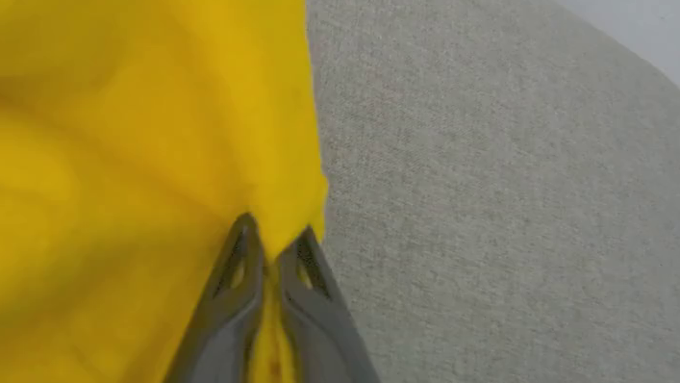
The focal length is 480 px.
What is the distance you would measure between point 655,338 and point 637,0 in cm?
25.7

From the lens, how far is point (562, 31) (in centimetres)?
27.4

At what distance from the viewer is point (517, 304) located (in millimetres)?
194

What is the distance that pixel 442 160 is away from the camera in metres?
0.197

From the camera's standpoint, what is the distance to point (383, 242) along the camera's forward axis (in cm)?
16.8

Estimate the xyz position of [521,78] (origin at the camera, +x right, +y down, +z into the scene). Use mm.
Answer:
(88, -55, 244)

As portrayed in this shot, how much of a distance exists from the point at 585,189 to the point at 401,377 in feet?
0.465

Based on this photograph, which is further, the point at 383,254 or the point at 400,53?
the point at 400,53

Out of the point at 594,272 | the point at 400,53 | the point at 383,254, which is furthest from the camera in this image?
the point at 594,272

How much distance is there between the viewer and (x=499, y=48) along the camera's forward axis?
0.796 feet

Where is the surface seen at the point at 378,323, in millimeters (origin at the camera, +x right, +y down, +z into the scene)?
(11, 42, 157)

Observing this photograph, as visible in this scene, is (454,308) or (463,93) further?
(463,93)

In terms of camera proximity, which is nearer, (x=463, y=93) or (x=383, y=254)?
(x=383, y=254)

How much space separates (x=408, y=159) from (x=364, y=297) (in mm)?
58

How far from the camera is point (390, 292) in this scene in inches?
6.43

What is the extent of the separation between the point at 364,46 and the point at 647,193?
0.180 metres

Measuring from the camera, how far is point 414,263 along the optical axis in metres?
0.172

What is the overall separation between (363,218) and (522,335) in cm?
7.8

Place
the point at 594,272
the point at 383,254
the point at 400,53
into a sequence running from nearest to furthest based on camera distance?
the point at 383,254 → the point at 400,53 → the point at 594,272

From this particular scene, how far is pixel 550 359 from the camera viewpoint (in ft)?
0.639

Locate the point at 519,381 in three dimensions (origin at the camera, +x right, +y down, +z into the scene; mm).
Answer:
(63, 68, 183)

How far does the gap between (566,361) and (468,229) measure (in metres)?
0.064

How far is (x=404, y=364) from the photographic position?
0.158m
